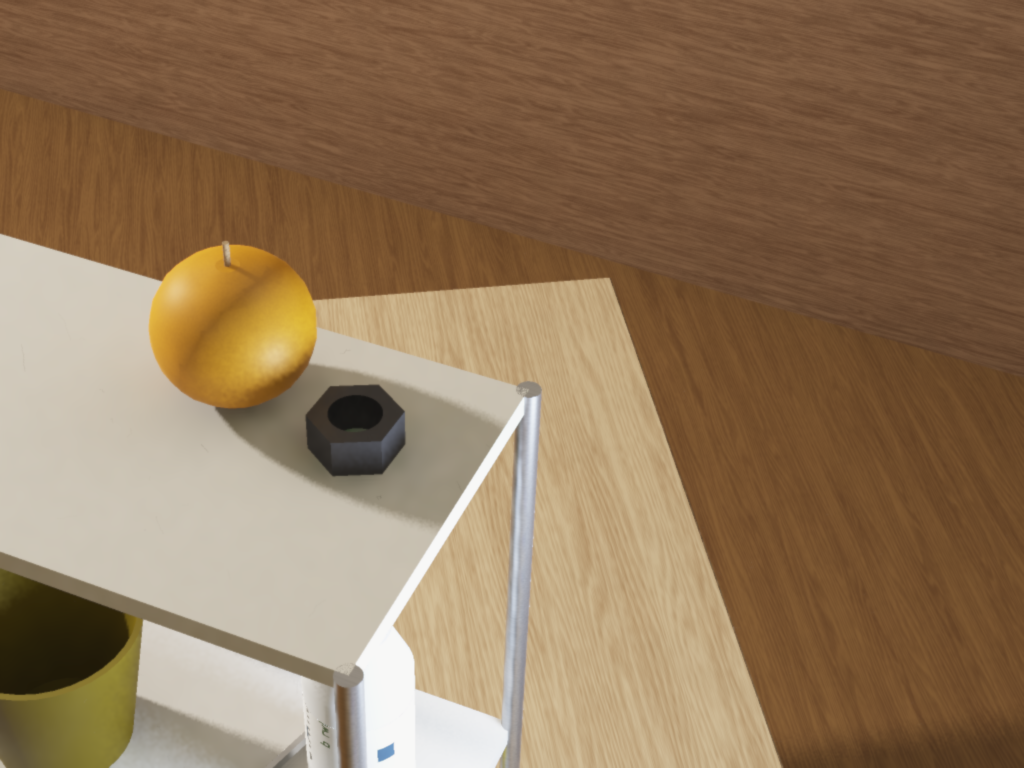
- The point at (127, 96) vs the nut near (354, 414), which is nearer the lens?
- the nut near (354, 414)
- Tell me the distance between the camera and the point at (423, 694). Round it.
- about 3 ft
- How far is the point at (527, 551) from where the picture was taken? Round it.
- about 2 ft
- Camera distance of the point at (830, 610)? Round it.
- about 8 ft
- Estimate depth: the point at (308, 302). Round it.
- about 2 ft
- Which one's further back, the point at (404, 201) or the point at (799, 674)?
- the point at (404, 201)
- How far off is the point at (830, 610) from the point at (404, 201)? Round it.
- about 4 ft
